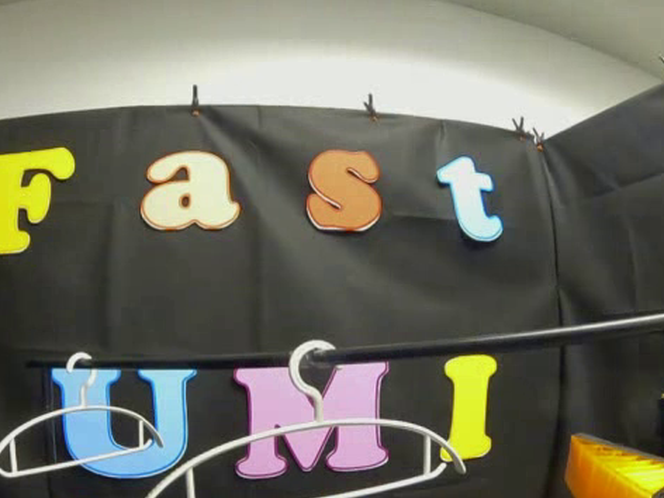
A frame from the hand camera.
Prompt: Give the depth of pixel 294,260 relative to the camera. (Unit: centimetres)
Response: 106.8 cm

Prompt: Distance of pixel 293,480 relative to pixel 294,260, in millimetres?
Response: 579 mm

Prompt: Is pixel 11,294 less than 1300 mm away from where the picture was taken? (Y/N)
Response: Y

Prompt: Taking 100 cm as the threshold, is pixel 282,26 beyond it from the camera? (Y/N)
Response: Y

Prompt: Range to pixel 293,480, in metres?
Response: 0.878 m

